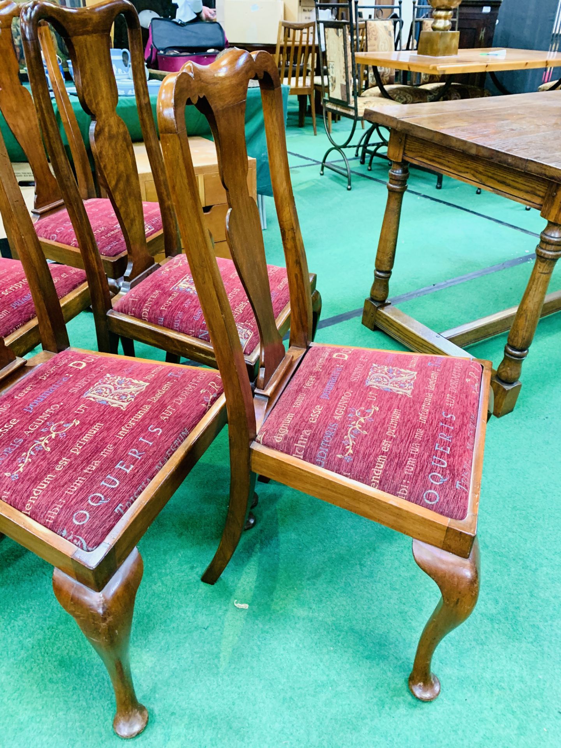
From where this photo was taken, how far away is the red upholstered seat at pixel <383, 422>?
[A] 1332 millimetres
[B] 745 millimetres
A
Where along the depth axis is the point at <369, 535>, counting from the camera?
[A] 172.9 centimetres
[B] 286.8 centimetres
A
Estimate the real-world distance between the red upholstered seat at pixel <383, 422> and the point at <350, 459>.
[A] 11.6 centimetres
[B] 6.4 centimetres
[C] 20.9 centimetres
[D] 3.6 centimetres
A
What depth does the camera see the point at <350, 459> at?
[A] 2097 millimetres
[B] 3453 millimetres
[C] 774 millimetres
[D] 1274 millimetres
D
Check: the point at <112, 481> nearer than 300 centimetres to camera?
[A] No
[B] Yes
B
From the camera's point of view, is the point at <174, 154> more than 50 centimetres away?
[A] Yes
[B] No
A
